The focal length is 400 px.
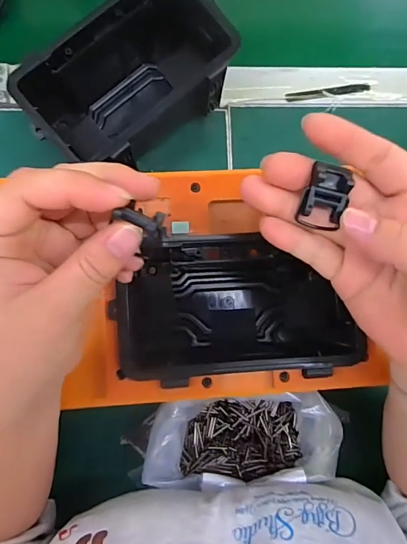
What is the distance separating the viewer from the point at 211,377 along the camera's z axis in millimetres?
286

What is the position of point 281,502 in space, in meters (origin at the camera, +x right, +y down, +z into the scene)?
(0.057, 0.169, 0.293)

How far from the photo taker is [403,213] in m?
0.198

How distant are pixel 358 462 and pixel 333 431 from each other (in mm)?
66

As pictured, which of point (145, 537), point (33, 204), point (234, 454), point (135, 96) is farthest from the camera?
point (135, 96)

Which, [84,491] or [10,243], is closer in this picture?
[10,243]

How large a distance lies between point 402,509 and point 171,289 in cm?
25.9

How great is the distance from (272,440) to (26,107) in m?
0.346

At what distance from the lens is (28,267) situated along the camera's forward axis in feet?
0.592

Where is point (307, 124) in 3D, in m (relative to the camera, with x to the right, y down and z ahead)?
(0.051, -0.073, 0.196)

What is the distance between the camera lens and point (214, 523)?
280 millimetres

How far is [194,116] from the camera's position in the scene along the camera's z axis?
394 mm

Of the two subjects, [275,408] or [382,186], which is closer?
[382,186]

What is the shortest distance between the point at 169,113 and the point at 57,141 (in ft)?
0.376

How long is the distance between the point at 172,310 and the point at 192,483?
5.81 inches

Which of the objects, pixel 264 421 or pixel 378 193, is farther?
pixel 264 421

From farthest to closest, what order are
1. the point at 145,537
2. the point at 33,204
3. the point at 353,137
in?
the point at 145,537 > the point at 353,137 > the point at 33,204

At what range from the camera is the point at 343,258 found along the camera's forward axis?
211 mm

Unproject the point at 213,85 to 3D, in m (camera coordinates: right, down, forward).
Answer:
(0.008, -0.157, 0.336)

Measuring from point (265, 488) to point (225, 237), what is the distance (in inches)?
7.80

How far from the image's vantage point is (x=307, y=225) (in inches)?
8.08

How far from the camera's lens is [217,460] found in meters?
0.352

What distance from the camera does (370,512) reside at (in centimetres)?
29.6
